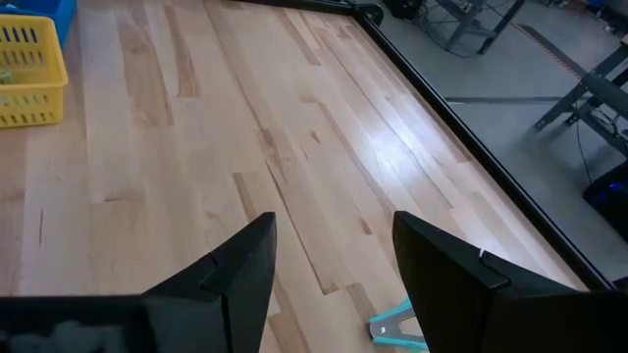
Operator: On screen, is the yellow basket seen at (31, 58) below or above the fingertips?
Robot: Above.
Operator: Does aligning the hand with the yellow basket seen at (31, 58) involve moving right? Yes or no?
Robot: No.
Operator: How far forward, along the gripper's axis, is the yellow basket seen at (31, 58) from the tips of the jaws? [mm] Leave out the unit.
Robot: 272
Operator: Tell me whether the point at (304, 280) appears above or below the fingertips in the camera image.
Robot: Below.
